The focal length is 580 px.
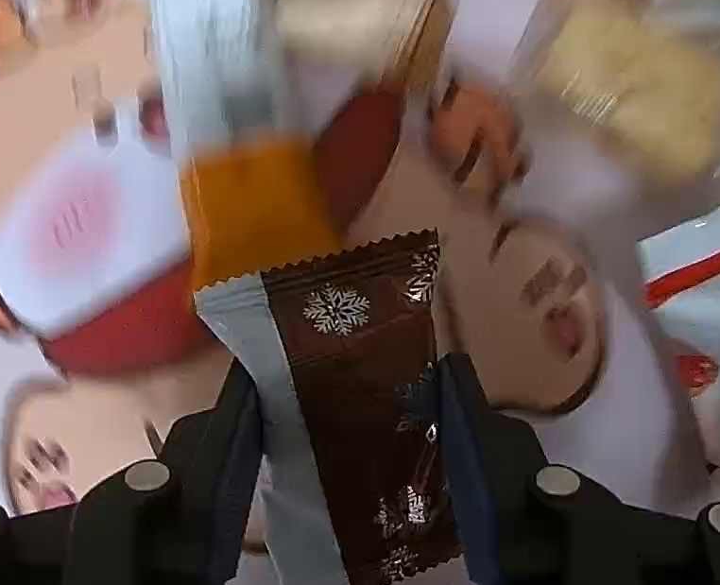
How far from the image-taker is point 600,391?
0.574ft

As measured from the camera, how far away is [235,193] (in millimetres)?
151

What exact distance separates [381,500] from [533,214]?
0.350 feet

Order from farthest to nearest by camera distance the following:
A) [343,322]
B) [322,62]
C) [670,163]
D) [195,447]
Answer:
[322,62]
[670,163]
[343,322]
[195,447]

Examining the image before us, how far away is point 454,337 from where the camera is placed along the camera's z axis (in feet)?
0.573

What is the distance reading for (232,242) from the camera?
148 millimetres

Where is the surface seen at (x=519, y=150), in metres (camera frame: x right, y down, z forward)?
(0.054, -0.047, 0.188)

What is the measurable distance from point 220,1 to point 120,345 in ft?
0.358

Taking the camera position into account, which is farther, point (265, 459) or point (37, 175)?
point (37, 175)

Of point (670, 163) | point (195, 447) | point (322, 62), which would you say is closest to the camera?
point (195, 447)

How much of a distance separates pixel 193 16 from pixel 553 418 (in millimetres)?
165

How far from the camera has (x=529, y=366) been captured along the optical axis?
0.175 m

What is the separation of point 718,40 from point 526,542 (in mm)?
216

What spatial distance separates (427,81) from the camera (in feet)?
0.622

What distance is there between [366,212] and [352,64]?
52 millimetres

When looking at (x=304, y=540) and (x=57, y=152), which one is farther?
(x=57, y=152)

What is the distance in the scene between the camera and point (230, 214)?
15.0 centimetres

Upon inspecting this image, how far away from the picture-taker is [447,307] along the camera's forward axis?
176 millimetres

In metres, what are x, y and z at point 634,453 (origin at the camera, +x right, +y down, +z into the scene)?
(0.090, 0.055, 0.172)

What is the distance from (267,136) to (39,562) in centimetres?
12.2

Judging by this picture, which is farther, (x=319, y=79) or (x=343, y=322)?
(x=319, y=79)

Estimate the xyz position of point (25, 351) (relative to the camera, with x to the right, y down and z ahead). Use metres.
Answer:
(-0.106, 0.021, 0.163)

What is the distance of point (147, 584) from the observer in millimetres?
66
